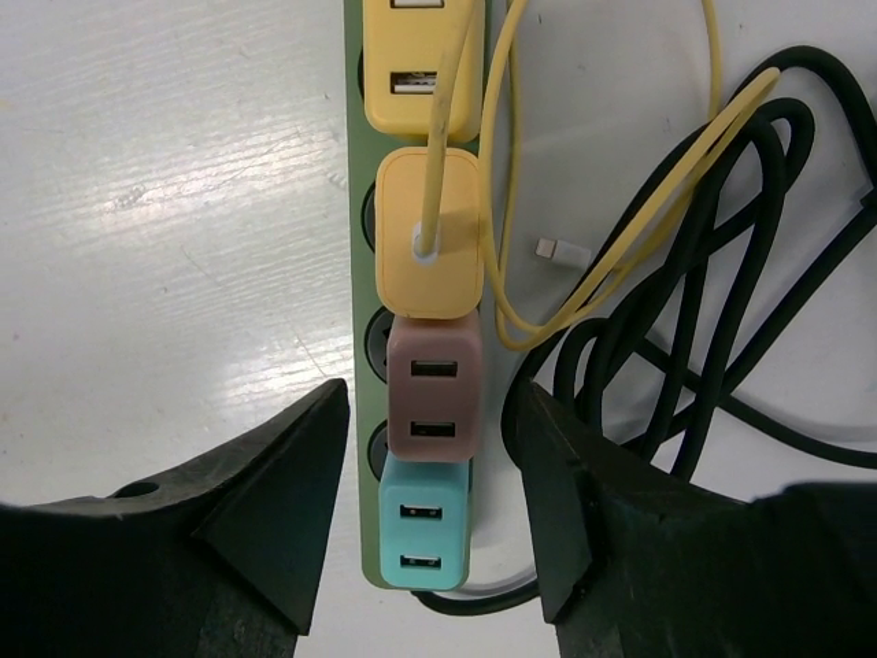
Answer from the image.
If the robot pushed the loose white connector sideways toward the teal plug seen at column 421, row 528, would it push to the right or left, as seen by the camera?
left
To bring the loose white connector into the middle of the view after focusing on the teal plug seen at column 421, row 528, should I tell the operator to pan right or left?
right
